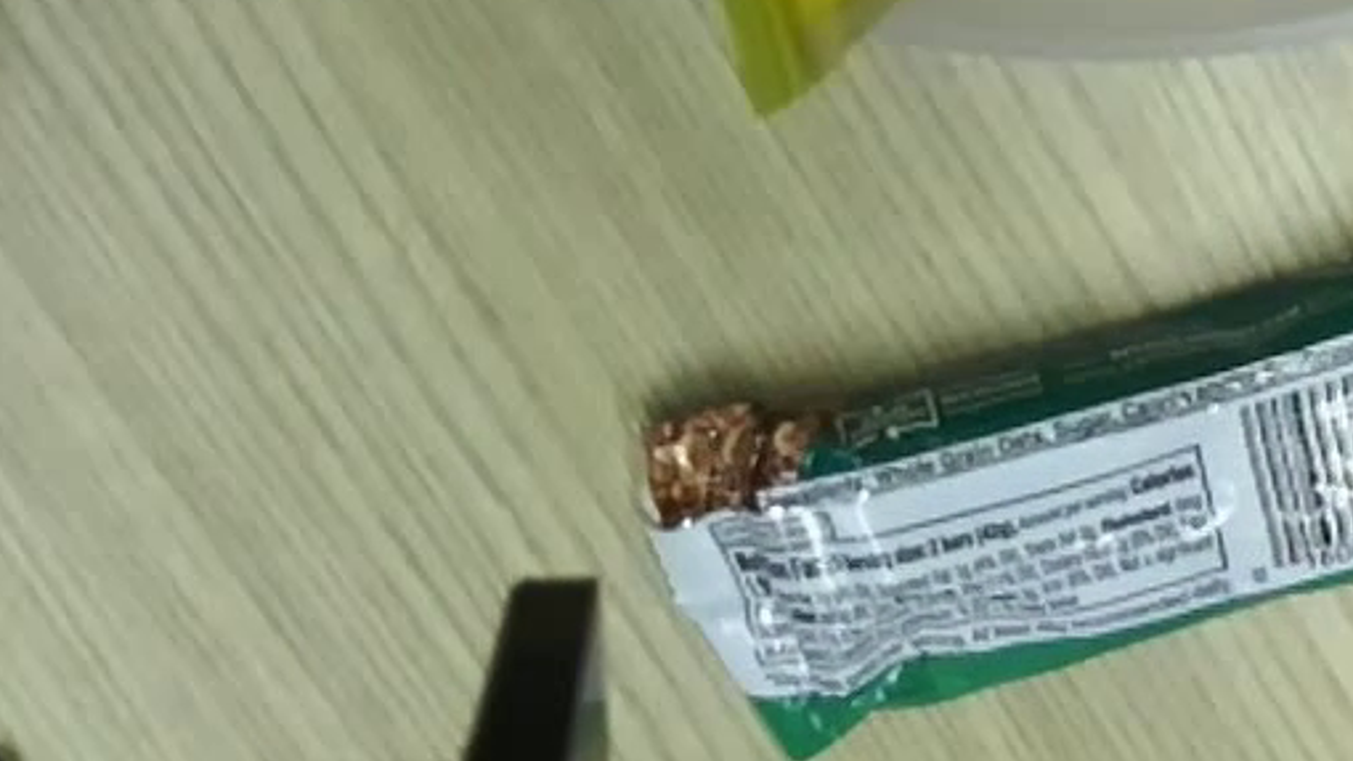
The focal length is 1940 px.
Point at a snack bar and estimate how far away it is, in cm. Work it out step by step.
Location: (1131, 491)
Edges: (1088, 327), (1176, 630)
Apparent span = √((1176 - 1088)² + (630 - 327)²) = 316 px
Actual span ≈ 4.3 cm
Distance = focal length · actual span / apparent span = 1940 · 4.3 / 316 = 26.4 cm
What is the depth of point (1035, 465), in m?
0.258
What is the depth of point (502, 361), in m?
0.279
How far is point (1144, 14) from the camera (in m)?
0.181
